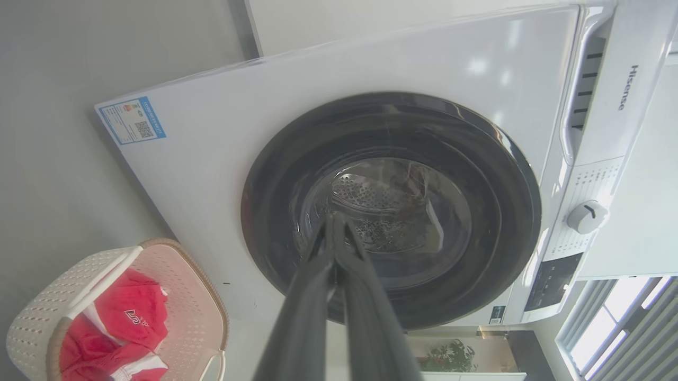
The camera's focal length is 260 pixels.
Q: depth of the white dial
A: Approx. 41.3 centimetres.
Q: How much is the width of the white dial?
A: Approx. 5.0 centimetres.
